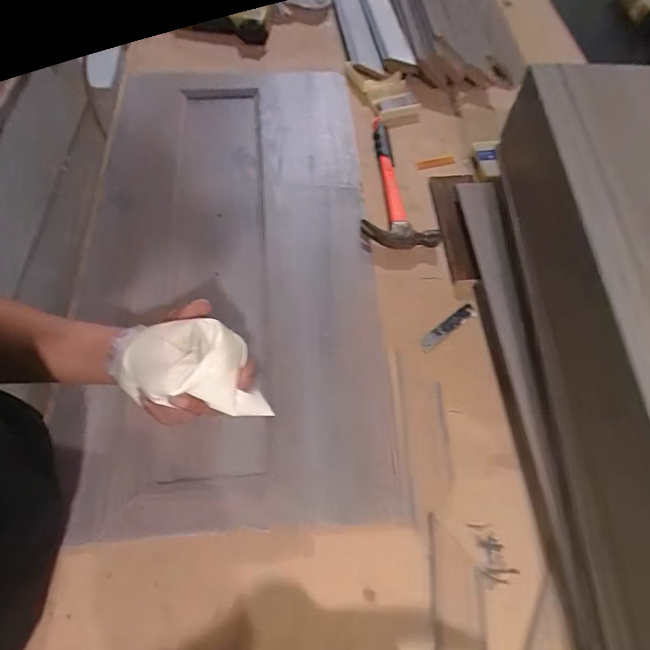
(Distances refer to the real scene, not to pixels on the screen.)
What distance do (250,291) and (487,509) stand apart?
0.358 meters

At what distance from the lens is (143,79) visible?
683mm

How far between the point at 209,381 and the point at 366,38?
0.631 m

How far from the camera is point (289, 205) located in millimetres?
608

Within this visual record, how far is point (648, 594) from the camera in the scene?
1.453 feet

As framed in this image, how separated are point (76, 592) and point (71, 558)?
0.029m

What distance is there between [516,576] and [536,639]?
0.161 feet

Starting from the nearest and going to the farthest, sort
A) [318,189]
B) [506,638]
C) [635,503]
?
[506,638], [635,503], [318,189]

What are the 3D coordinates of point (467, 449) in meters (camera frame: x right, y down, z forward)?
(0.155, 0.135, 0.473)

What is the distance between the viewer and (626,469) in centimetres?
47.3

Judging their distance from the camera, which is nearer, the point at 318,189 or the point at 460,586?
the point at 460,586

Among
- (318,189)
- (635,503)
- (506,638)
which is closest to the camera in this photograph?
(506,638)

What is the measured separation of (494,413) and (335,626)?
26.9 cm

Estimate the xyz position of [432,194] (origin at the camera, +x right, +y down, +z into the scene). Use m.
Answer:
(0.158, -0.192, 0.637)

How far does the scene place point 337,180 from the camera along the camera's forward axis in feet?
2.057

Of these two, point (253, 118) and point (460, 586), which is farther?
point (253, 118)

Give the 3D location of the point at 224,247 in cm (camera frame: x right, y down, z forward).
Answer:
(-13.3, -10.2, 57.2)

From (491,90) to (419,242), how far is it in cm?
35.1

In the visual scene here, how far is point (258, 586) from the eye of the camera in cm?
40.2

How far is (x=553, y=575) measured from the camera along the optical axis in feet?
1.384

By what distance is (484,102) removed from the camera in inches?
30.44

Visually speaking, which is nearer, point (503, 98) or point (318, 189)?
point (318, 189)

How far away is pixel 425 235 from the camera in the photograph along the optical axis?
1.913 feet
